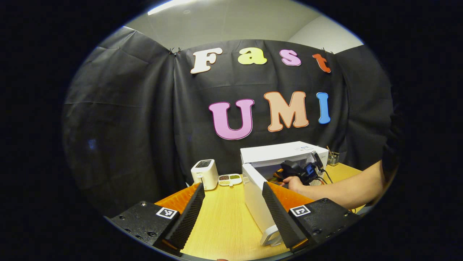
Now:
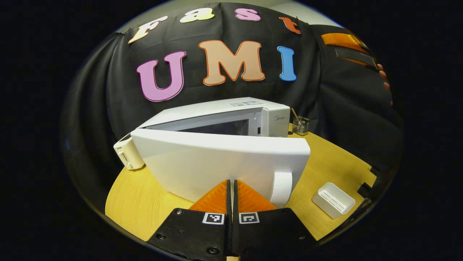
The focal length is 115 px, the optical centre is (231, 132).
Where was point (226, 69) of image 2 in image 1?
[283, 119]
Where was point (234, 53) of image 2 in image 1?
[288, 104]
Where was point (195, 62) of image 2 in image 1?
[261, 111]
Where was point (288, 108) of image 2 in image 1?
[327, 151]
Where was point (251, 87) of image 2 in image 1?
[299, 132]
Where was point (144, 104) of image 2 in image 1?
[214, 138]
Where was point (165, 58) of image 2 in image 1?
[236, 103]
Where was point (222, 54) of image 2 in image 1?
[281, 106]
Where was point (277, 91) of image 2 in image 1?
[316, 133]
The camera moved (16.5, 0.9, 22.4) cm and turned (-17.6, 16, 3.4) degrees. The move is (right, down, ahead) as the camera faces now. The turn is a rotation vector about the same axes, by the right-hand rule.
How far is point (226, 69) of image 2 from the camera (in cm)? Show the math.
Match in image 1: (283, 119)
Lens distortion: too large to triangulate
Depth by eye ≈ 51.5 cm
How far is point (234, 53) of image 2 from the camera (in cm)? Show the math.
Match in image 1: (288, 104)
Lens distortion: too large to triangulate
Depth by eye ≈ 48.2 cm
